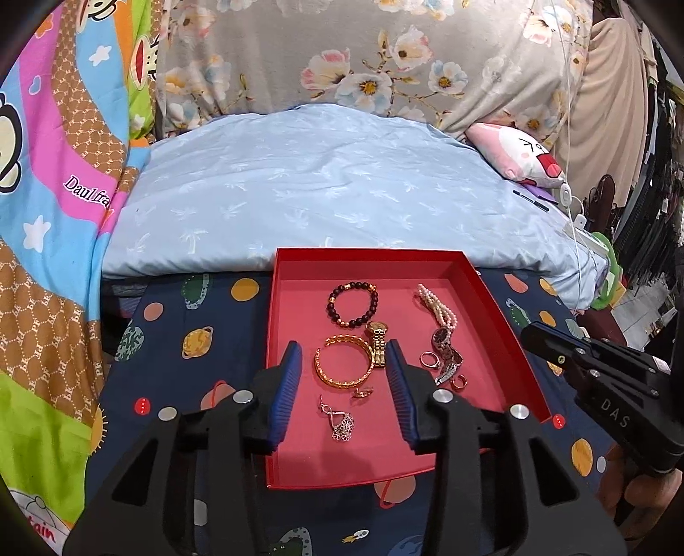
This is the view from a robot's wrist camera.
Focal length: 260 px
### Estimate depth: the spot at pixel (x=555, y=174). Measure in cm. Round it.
73 centimeters

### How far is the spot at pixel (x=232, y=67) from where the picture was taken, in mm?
665 millimeters

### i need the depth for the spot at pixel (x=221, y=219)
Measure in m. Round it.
0.34 meters

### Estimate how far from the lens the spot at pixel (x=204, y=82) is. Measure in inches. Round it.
27 inches

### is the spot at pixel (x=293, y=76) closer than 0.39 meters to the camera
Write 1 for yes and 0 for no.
0

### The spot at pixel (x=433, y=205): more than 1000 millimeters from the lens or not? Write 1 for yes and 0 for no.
0

